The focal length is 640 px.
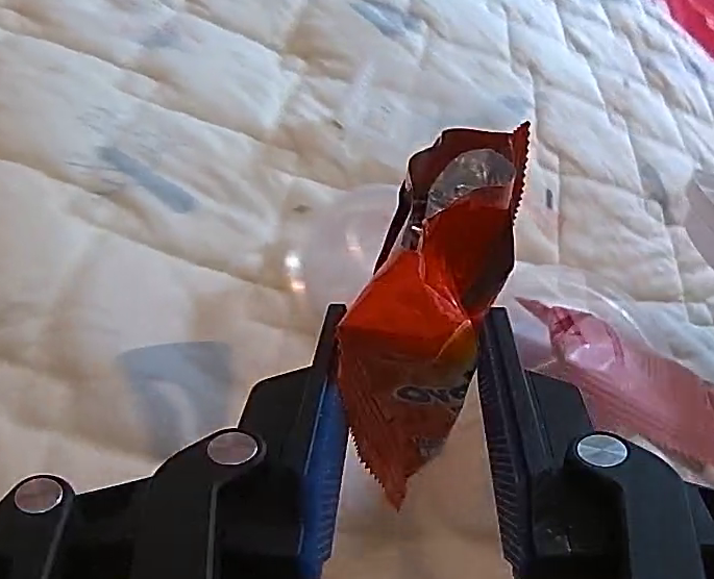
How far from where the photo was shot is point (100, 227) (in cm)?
22.1

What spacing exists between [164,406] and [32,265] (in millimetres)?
65

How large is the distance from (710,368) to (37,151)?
0.324m

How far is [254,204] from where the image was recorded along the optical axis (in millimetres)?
265

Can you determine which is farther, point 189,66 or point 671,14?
point 671,14

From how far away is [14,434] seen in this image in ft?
0.557

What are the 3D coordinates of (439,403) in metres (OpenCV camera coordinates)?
(0.016, 0.023, 0.129)

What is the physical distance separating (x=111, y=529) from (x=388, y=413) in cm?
6.9

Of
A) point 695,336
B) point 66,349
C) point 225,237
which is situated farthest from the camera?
point 695,336

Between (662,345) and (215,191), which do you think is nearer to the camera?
(215,191)

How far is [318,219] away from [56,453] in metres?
0.150

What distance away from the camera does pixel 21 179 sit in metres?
0.216

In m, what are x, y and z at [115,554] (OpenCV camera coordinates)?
(-0.030, 0.034, 0.073)

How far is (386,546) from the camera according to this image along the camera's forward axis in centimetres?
19.8

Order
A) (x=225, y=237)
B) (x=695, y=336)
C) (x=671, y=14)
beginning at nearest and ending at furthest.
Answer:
1. (x=225, y=237)
2. (x=695, y=336)
3. (x=671, y=14)

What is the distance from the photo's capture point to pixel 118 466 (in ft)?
0.585

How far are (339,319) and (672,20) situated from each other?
641mm

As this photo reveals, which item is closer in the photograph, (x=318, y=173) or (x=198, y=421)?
(x=198, y=421)

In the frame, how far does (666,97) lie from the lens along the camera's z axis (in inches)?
18.21

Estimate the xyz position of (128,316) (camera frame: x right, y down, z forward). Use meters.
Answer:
(-0.076, 0.011, 0.206)

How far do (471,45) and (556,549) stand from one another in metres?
0.377

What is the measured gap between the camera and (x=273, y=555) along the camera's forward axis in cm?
7.2

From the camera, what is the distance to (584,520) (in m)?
0.074
